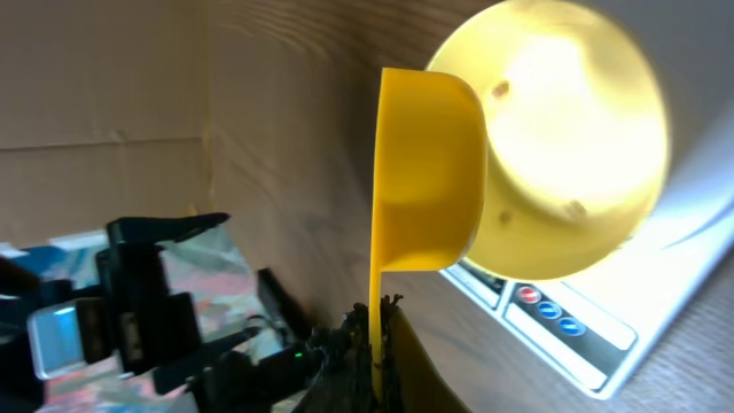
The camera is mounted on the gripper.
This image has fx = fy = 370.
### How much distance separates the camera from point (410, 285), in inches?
about 14.0 in

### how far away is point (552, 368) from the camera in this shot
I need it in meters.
about 0.251 m

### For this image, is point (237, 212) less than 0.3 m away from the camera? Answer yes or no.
no

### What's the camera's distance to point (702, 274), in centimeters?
about 16.0 cm

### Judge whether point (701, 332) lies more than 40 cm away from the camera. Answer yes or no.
no

